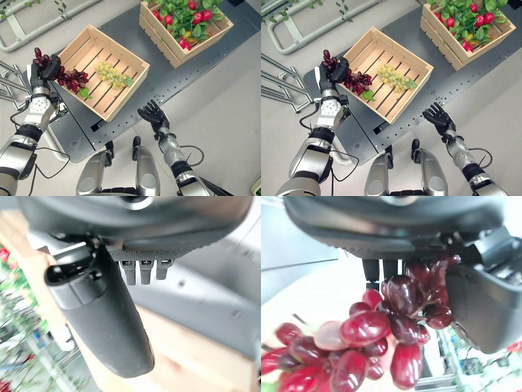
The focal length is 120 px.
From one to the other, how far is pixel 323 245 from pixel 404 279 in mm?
439

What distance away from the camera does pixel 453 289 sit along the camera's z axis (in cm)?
7.9

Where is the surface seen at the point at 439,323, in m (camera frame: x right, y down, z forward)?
(0.034, 0.020, 0.084)

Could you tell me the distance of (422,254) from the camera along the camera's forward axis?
0.249ft

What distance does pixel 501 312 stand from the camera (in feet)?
0.189

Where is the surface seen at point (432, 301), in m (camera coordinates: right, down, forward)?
(0.028, 0.005, 0.084)

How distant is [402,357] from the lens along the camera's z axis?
0.080 meters

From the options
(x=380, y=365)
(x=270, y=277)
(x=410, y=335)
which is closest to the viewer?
(x=410, y=335)

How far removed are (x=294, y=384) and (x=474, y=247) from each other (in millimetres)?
121

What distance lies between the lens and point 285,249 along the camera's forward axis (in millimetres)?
300

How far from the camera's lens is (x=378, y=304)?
8.4 cm

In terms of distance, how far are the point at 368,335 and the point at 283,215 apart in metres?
0.418

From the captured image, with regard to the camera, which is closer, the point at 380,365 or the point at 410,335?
the point at 410,335

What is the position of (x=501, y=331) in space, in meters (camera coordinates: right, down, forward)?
(0.058, 0.020, 0.062)

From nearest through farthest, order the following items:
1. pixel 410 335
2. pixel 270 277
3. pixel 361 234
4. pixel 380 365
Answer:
pixel 361 234
pixel 410 335
pixel 380 365
pixel 270 277

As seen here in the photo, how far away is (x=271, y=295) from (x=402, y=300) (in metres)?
0.285

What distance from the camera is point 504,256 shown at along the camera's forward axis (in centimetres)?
6.2

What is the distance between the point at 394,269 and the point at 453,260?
0.054 meters

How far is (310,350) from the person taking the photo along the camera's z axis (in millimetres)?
78

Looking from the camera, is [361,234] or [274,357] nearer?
[361,234]

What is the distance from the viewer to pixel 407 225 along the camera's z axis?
48 mm

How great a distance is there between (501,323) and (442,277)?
38 mm
